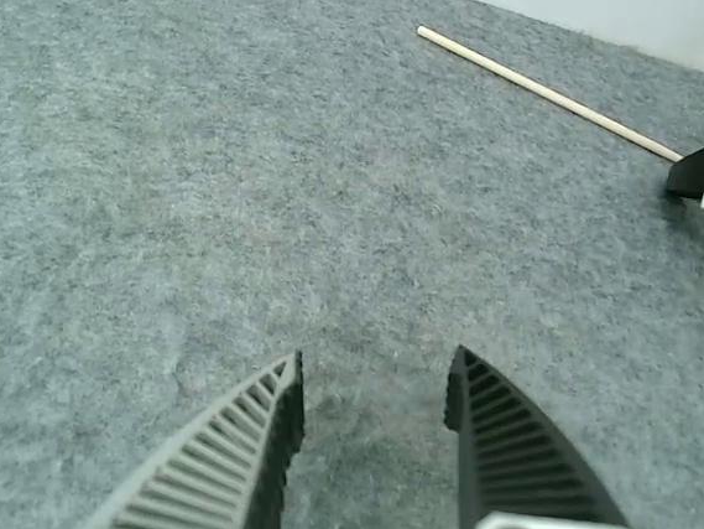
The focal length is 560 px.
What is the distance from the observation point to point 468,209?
0.281 metres

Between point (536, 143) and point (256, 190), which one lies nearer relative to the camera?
point (256, 190)

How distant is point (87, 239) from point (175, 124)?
77mm

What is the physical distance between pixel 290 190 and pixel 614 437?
0.173 m

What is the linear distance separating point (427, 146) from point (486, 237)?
6.3 cm

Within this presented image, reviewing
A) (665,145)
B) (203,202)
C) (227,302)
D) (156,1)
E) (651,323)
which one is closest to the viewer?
(227,302)

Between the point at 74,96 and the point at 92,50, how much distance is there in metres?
0.036

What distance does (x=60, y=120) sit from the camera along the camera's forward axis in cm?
24.5

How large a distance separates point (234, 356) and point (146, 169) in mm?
96

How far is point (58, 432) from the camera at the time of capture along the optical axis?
173 mm

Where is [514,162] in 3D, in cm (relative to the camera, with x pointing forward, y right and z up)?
(31.4, 9.0, 5.6)

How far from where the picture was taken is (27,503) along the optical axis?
0.527 feet

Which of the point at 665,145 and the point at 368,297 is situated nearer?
the point at 368,297

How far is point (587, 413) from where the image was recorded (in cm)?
22.8

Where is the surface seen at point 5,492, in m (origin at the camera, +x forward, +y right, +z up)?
(0.160, -0.101, -0.066)

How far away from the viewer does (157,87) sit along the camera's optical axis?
0.900ft

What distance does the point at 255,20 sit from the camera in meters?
0.329

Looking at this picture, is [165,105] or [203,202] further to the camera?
[165,105]

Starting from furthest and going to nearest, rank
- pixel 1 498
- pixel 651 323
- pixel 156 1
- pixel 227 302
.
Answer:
pixel 156 1
pixel 651 323
pixel 227 302
pixel 1 498

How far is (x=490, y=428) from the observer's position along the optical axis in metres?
0.106

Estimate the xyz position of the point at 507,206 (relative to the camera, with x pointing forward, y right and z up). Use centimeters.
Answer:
(29.1, 8.1, 3.0)

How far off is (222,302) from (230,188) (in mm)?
60

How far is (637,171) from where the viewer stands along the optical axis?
1.116ft
